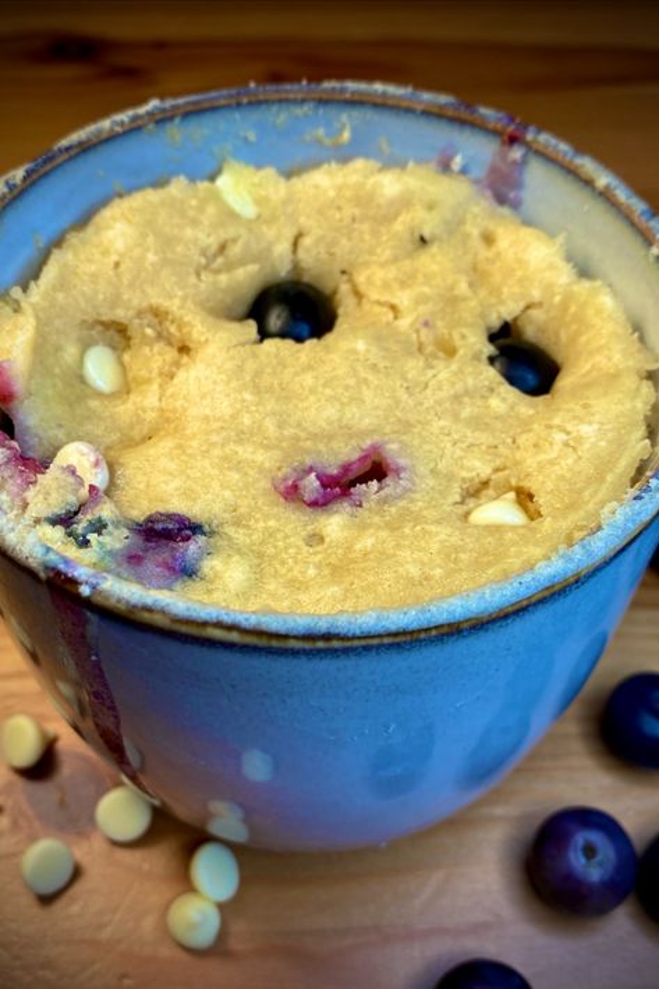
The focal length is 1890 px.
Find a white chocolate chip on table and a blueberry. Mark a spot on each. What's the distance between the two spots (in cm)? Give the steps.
White chocolate chip on table: at (48, 867), depth ≈ 28.1 cm
Blueberry: at (583, 861), depth ≈ 27.8 cm
Gap in the image plane ≈ 7.9 cm
Depth gap = 28.1 - 27.8 = 0.3 cm
Total distance = sqrt(gap in the image plane^2 + depth gap^2) = sqrt(7.9^2 + 0.3^2) = 7.9 cm
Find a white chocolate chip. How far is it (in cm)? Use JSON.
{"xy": [123, 815], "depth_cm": 28.8}
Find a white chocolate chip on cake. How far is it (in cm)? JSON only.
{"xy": [499, 511], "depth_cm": 26.2}
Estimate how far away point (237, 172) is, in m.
0.310
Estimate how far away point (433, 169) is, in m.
0.310
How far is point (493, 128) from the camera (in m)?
0.301
